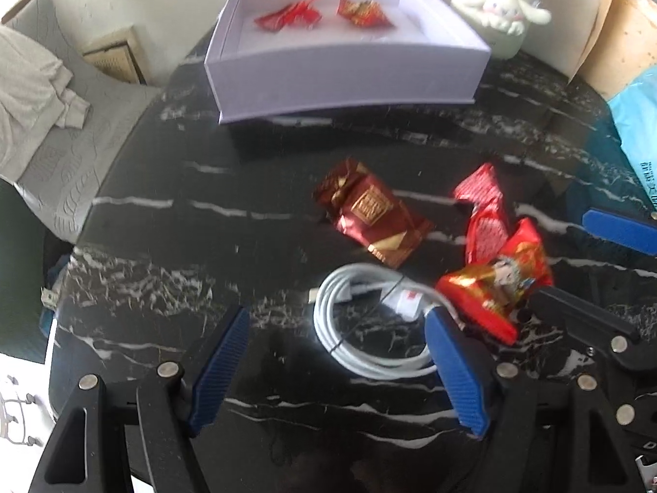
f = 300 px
With the camera as the reference point, is the red candy wrapper near (363, 209) closer or farther than the red-and-gold snack packet near (298, 14)?
=> closer
For a robot that picked up the red-and-gold snack packet near (298, 14), which way would it carry it to reach the box near (423, 46), left or right in the frame?
=> right
If you start at the red snack packet near (485, 292) and move toward the box near (423, 46) in the picture, do you go down or up?
=> up
